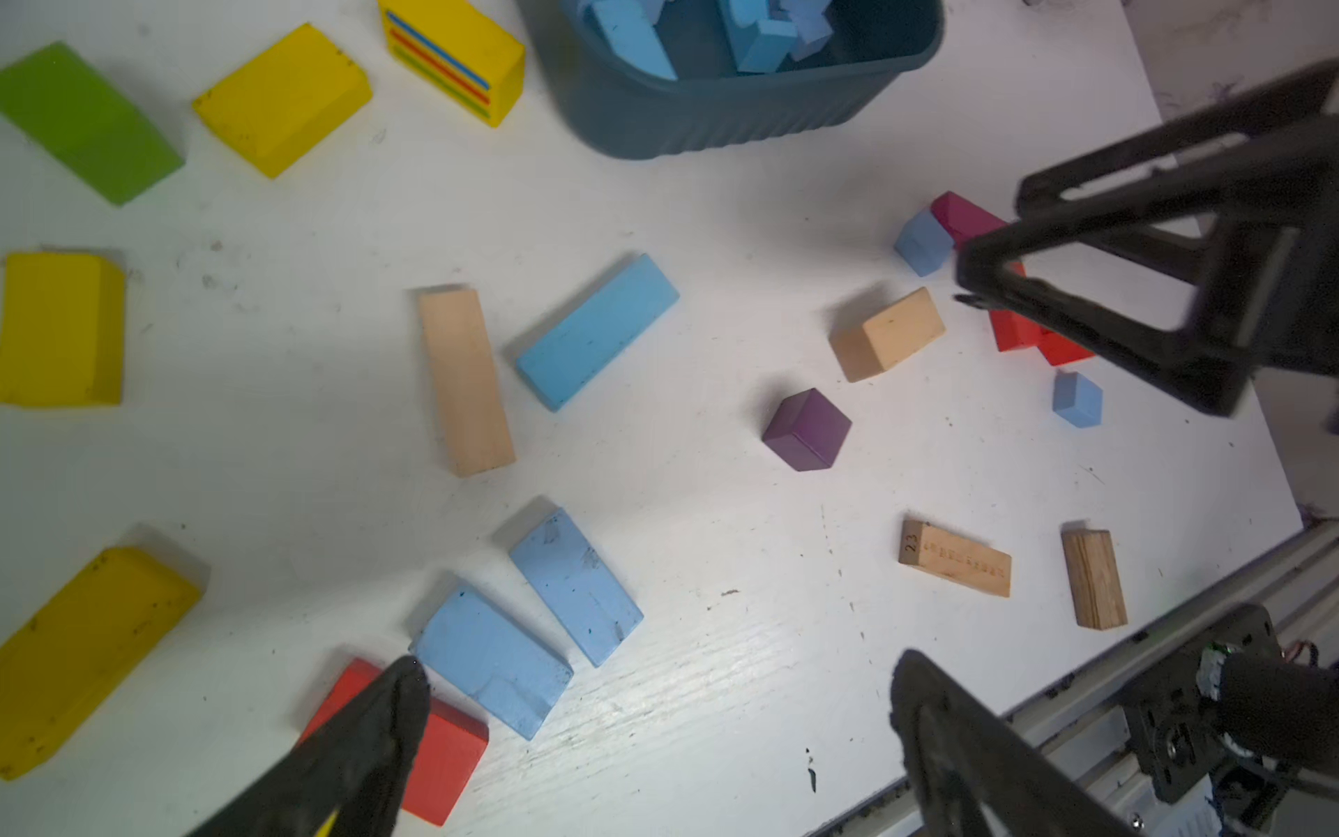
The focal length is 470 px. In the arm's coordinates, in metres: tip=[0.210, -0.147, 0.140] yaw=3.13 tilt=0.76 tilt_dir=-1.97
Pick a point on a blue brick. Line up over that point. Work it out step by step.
Blue brick: at (471, 643)
Where the gripper would land: (572, 599)
Error right in the picture ≈ -0.040 m
Error up in the picture ≈ -0.013 m
Picture right, in the arm's axes = (cos(yaw), sin(yaw)) = (cos(3.13), sin(3.13)) = (-1.000, 0.012)
Picture up, in the arm's axes = (-sin(yaw), cos(yaw)) = (-0.012, -1.000)
Move = error right × picture right + error up × picture up = -0.040 × (-1.000, 0.012) + (-0.013) × (-0.012, -1.000) = (0.040, 0.013) m
Goal = tip + move = (0.210, -0.147) + (0.040, 0.013) = (0.250, -0.134) m
Length of the move = √(0.040² + 0.013²) = 0.042 m
Already lined up (within 0.02 m)? 0.042 ≥ 0.02, so no
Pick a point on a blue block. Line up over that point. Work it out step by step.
Blue block: at (639, 294)
Where the gripper would land: (572, 599)
Error right in the picture ≈ 0.027 m
Error up in the picture ≈ 0.134 m
Picture right, in the arm's axes = (cos(yaw), sin(yaw)) = (cos(3.13), sin(3.13)) = (-1.000, 0.012)
Picture up, in the arm's axes = (-sin(yaw), cos(yaw)) = (-0.012, -1.000)
Move = error right × picture right + error up × picture up = 0.027 × (-1.000, 0.012) + 0.134 × (-0.012, -1.000) = (-0.029, -0.134) m
Goal = tip + move = (0.210, -0.147) + (-0.029, -0.134) = (0.181, -0.281) m
Length of the move = √((-0.029)² + (-0.134)²) = 0.137 m
Already lined up (within 0.02 m)? 0.137 ≥ 0.02, so no
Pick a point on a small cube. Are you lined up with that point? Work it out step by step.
Small cube: at (806, 431)
Where the gripper would land: (572, 599)
Error right in the picture ≈ 0.113 m
Error up in the picture ≈ 0.071 m
Picture right, in the arm's axes = (cos(yaw), sin(yaw)) = (cos(3.13), sin(3.13)) = (-1.000, 0.012)
Picture up, in the arm's axes = (-sin(yaw), cos(yaw)) = (-0.012, -1.000)
Move = error right × picture right + error up × picture up = 0.113 × (-1.000, 0.012) + 0.071 × (-0.012, -1.000) = (-0.114, -0.070) m
Goal = tip + move = (0.210, -0.147) + (-0.114, -0.070) = (0.096, -0.217) m
Length of the move = √((-0.114)² + (-0.070)²) = 0.134 m
Lined up (within 0.02 m)? 0.134 ≥ 0.02, so no
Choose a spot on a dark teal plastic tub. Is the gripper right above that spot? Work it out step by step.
Dark teal plastic tub: at (639, 117)
Where the gripper would land: (572, 599)
Error right in the picture ≈ 0.018 m
Error up in the picture ≈ 0.200 m
Picture right, in the arm's axes = (cos(yaw), sin(yaw)) = (cos(3.13), sin(3.13)) = (-1.000, 0.012)
Picture up, in the arm's axes = (-sin(yaw), cos(yaw)) = (-0.012, -1.000)
Move = error right × picture right + error up × picture up = 0.018 × (-1.000, 0.012) + 0.200 × (-0.012, -1.000) = (-0.020, -0.200) m
Goal = tip + move = (0.210, -0.147) + (-0.020, -0.200) = (0.190, -0.347) m
Length of the move = √((-0.020)² + (-0.200)²) = 0.201 m
Lined up (within 0.02 m)? 0.201 ≥ 0.02, so no
